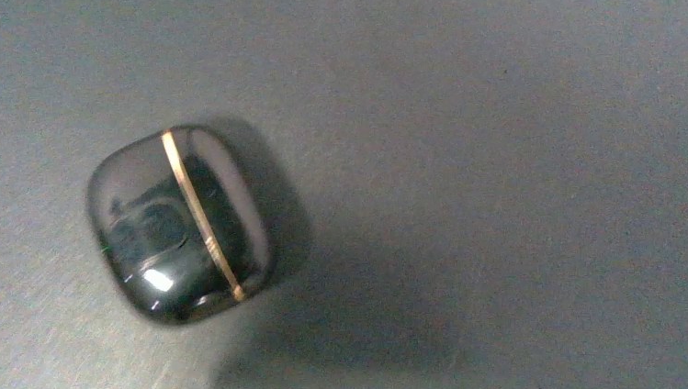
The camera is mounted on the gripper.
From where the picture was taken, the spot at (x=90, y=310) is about 11.9 cm away.
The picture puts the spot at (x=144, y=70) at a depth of 12.9 cm.
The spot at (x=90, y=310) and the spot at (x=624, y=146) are 18.2 cm apart.
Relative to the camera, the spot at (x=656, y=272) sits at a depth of 13.2 cm.
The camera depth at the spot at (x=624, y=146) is 13.6 cm.
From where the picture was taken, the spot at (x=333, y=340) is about 12.3 cm away.
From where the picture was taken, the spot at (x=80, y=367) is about 11.7 cm away.
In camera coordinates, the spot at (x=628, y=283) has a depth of 13.1 cm.
